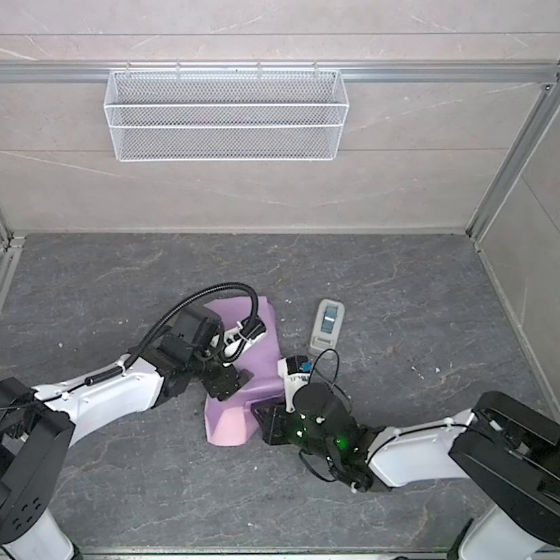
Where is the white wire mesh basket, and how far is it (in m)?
(303, 120), 0.901 m
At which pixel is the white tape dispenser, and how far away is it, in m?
(326, 328), 1.009 m
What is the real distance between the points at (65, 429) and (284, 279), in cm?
74.9
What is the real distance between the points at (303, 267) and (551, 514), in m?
0.762
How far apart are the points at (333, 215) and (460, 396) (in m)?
0.505
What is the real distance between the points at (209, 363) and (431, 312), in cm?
57.4
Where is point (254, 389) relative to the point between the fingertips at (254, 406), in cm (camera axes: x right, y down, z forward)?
-0.1, -3.7, -2.6
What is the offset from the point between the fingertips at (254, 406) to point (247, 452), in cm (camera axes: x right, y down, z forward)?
-1.4, 7.6, -1.9
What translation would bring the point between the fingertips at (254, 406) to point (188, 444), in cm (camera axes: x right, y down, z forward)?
-11.9, 6.6, -1.0
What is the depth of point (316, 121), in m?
0.902
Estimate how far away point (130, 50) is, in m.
0.914
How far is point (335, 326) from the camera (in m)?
1.010
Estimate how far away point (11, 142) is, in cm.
106.9
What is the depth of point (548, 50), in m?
0.920
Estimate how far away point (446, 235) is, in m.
1.251
